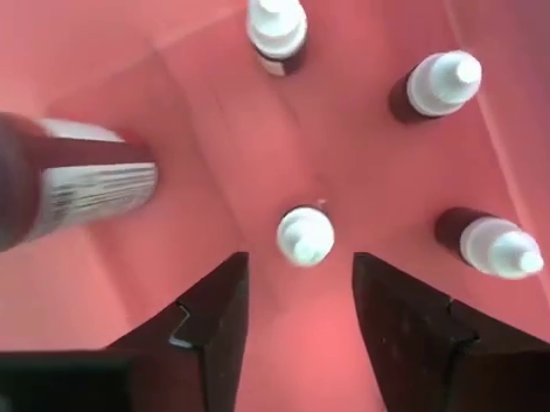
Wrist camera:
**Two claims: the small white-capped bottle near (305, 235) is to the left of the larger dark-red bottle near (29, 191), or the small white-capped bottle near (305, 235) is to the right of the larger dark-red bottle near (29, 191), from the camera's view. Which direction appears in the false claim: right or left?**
Left.

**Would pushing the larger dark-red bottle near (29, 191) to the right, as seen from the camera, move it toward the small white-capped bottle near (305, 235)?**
Yes.

